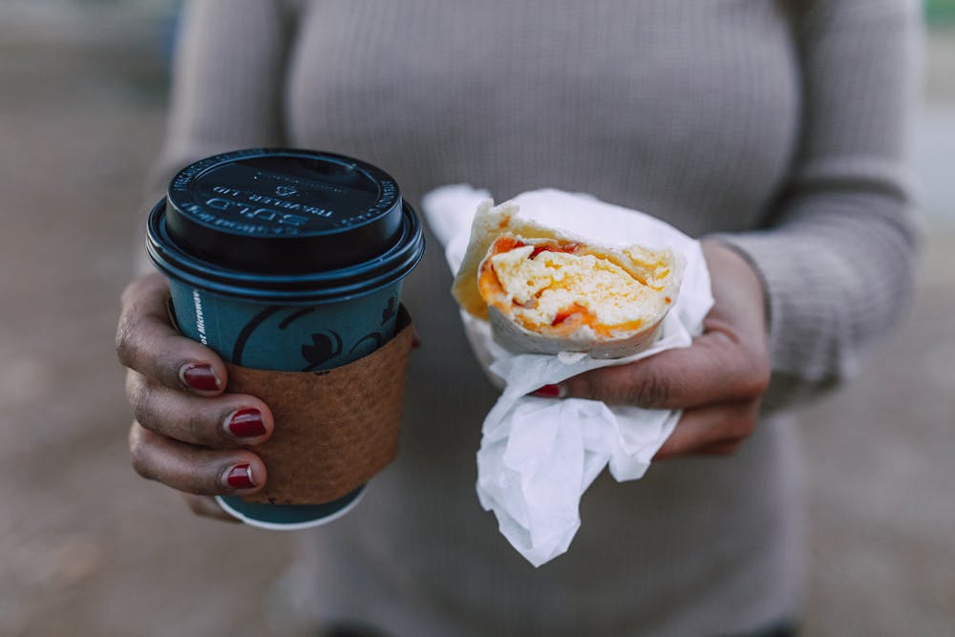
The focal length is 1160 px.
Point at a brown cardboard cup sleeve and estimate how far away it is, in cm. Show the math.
Position in the image: (329, 421)
Opposite edges: (245, 498), (412, 339)
Size in the image = sqrt((412 - 245)^2 + (498 - 339)^2) = 231 px
Real size ≈ 7.8 cm
Depth = focal length * real size / size in the image = 1160 * 7.8 / 231 = 39.2 cm
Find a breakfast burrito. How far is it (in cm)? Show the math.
Position in the image: (563, 287)
Opposite edges: (462, 265), (668, 308)
Size in the image = sqrt((668 - 462)^2 + (308 - 265)^2) = 210 px
Real size ≈ 6.9 cm
Depth = focal length * real size / size in the image = 1160 * 6.9 / 210 = 38.1 cm
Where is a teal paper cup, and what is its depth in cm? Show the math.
Position in the image: (286, 272)
Opposite edges: (275, 149), (309, 524)
Size in the image = sqrt((309 - 275)^2 + (524 - 149)^2) = 377 px
Real size ≈ 12.0 cm
Depth = focal length * real size / size in the image = 1160 * 12.0 / 377 = 36.9 cm
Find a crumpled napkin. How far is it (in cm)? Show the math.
Position in the image: (568, 428)
Opposite edges: (548, 560), (577, 196)
Size in the image = sqrt((577 - 548)^2 + (560 - 196)^2) = 365 px
Real size ≈ 12.5 cm
Depth = focal length * real size / size in the image = 1160 * 12.5 / 365 = 39.7 cm
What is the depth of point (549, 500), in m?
0.38
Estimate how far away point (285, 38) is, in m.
0.53
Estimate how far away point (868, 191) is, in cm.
50.0
